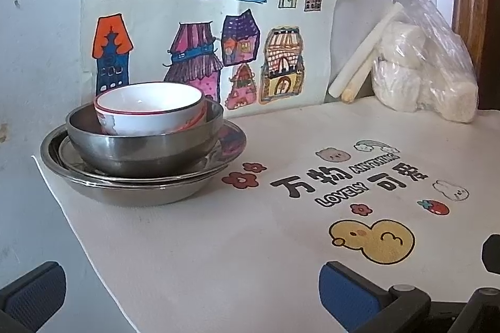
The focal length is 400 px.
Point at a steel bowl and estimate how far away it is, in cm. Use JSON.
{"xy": [119, 155], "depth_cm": 27.2}
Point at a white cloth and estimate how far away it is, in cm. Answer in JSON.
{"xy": [215, 276], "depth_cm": 23.0}
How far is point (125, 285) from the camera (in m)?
0.220
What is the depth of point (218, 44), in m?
0.446
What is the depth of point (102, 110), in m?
0.288
